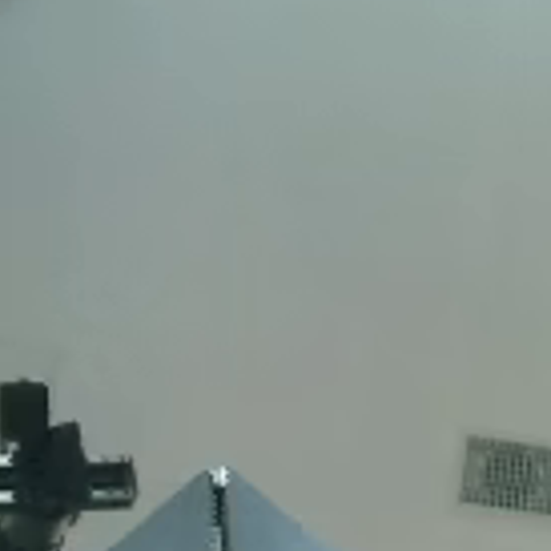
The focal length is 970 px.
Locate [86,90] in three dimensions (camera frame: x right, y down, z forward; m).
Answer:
(-0.086, -0.085, 0.443)

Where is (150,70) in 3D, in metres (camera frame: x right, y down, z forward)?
(-0.058, -0.095, 0.451)

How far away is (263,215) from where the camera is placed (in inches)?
17.75

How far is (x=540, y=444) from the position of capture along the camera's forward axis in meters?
0.463

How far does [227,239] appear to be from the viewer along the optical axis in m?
0.445

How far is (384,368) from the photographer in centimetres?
45.2

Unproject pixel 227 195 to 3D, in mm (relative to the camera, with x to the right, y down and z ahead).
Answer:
(-22, -37, 449)

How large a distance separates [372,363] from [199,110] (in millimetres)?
142

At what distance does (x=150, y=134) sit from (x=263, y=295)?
9.0 centimetres

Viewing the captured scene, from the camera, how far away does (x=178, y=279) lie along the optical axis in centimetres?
43.7

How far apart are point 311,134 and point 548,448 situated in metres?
0.186

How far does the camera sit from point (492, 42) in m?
0.489

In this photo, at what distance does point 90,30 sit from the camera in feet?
1.469

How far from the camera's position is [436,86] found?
479 mm

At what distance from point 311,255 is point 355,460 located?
0.097 meters

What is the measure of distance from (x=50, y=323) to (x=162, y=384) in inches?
2.23

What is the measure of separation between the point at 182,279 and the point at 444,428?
140mm

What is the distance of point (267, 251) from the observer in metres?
0.449
